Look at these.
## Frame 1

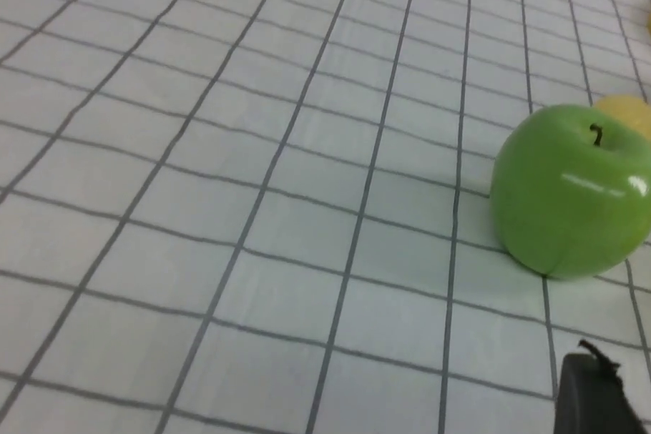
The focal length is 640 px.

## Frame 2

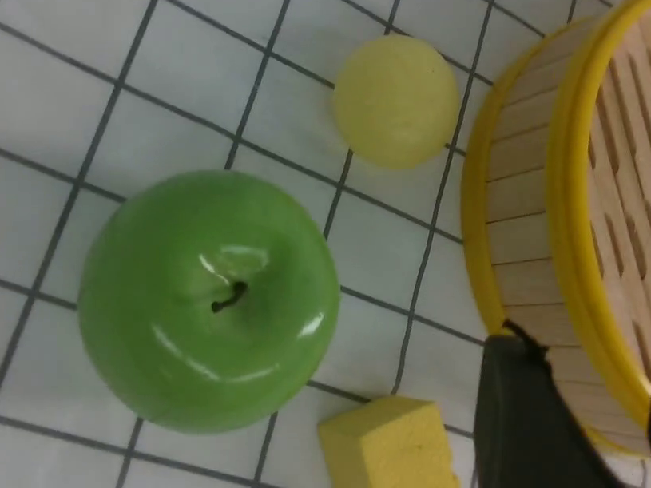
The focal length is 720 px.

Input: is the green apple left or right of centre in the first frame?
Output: right
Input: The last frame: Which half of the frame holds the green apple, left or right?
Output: left
